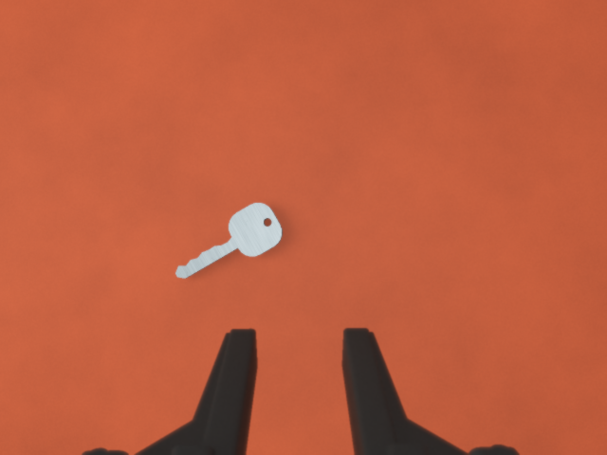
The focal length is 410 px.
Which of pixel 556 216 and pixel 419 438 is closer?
pixel 419 438

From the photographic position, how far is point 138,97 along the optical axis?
0.20 metres

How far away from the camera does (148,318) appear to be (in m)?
0.20

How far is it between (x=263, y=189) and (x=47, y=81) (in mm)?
123

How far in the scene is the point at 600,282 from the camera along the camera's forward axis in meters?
0.19

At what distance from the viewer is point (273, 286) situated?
0.20 meters

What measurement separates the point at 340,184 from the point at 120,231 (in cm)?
10.9

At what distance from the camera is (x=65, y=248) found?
0.20 meters

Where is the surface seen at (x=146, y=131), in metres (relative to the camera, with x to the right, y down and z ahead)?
(-0.078, -0.048, 0.203)

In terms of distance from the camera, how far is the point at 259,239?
194 millimetres

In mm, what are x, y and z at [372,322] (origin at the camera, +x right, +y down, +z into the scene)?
(32, 45, 193)

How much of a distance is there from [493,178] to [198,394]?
0.17 meters

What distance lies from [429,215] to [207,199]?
10.6cm

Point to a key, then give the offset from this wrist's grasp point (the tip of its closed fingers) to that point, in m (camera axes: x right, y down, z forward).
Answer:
[242,238], offset (-0.028, -0.024, 0.094)

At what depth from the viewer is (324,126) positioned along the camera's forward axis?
19.8cm

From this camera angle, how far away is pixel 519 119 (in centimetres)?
19.3
